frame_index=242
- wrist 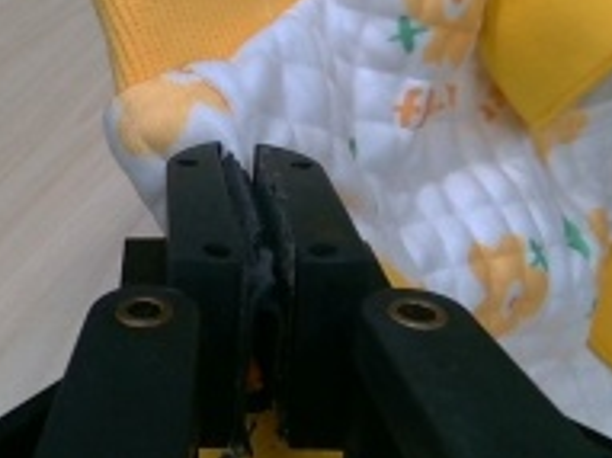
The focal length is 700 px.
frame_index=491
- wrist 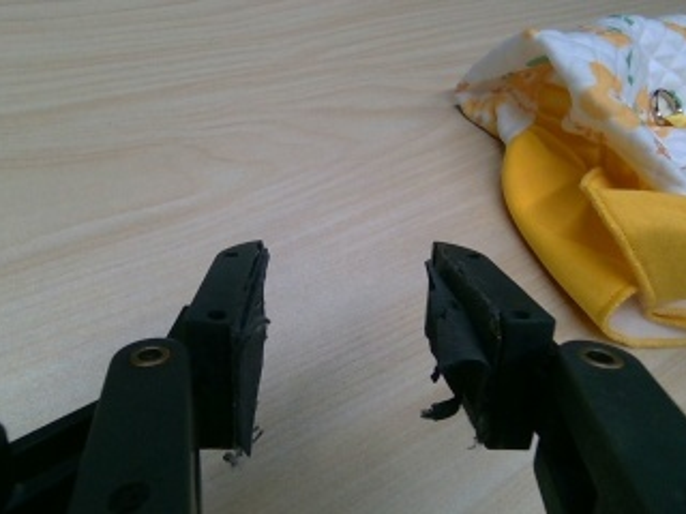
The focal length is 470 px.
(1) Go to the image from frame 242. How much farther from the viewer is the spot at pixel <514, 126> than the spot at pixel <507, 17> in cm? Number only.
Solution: 2.5
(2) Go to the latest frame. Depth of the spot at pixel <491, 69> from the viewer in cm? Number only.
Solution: 20.5
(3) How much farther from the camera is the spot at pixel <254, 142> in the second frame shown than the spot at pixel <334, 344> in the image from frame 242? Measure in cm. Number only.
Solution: 9.9
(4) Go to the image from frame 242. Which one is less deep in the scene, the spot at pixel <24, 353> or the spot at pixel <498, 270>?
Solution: spot at pixel <498, 270>
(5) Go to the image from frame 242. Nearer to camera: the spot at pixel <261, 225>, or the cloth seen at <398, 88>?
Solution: spot at pixel <261, 225>
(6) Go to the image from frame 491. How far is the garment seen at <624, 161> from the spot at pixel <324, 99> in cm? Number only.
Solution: 12.0
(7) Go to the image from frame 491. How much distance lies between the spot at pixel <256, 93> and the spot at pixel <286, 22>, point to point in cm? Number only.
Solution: 6.4
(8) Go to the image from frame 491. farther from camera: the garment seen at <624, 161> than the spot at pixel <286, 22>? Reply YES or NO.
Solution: NO.
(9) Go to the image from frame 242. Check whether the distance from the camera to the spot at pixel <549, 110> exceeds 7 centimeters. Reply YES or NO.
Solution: YES.
